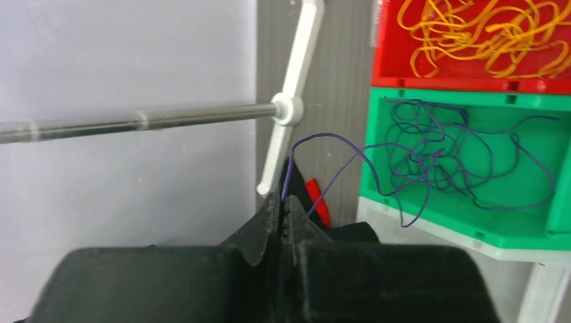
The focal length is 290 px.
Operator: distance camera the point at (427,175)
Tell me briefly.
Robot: 329 mm.
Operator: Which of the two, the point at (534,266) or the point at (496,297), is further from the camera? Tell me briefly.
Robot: It's the point at (496,297).
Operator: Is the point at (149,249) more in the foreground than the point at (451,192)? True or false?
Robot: true
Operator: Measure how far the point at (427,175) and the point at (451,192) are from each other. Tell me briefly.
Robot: It's about 30 mm.
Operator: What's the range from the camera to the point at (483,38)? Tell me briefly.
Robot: Estimated at 276 mm.
